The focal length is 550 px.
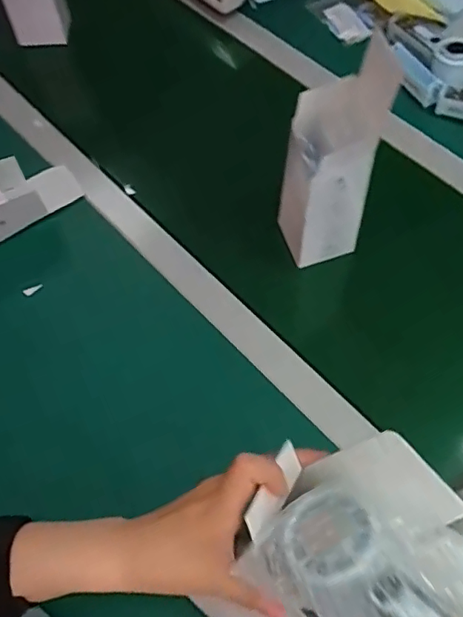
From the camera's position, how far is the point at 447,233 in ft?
2.292

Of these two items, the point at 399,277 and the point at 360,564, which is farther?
the point at 399,277

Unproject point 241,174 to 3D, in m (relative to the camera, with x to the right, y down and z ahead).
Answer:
(0.029, -0.397, 1.633)

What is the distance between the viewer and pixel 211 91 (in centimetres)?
138.6

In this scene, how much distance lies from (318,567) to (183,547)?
0.085 m

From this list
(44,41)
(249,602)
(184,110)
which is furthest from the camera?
(184,110)

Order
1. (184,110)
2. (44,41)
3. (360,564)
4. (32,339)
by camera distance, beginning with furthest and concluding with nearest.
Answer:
(184,110) > (44,41) > (32,339) > (360,564)

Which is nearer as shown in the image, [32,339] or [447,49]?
[32,339]

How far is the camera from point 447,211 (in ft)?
2.247

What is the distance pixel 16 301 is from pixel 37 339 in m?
0.053

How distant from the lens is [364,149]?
0.496m

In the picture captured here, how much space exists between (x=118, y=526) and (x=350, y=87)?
0.415 meters

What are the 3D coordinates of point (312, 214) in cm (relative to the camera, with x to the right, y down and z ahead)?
(8.3, -9.7, 56.6)

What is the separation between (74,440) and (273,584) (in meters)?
0.432

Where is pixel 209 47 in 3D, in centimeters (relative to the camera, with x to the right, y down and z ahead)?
(-4.9, -57.9, 122.4)

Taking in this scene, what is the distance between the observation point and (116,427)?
70.4cm

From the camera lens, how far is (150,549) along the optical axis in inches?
13.64

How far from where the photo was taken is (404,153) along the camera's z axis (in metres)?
0.643

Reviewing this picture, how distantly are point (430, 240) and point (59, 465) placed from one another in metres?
0.550

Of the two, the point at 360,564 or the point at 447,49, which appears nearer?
the point at 360,564

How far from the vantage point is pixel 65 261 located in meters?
0.667

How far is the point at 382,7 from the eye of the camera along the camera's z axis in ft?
2.723

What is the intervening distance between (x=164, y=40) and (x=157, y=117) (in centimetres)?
24.2
